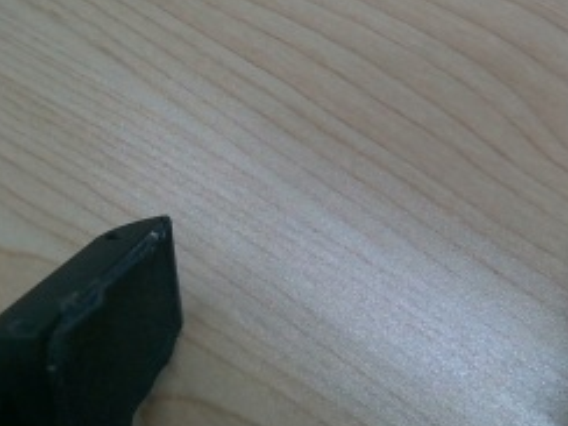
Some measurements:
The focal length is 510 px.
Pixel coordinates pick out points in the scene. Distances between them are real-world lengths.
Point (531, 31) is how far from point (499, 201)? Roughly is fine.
approx. 5 centimeters

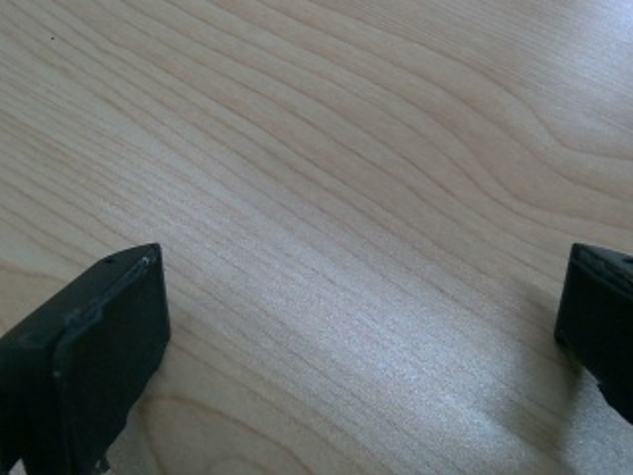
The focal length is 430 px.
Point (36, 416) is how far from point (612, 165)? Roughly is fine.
approx. 14 centimeters

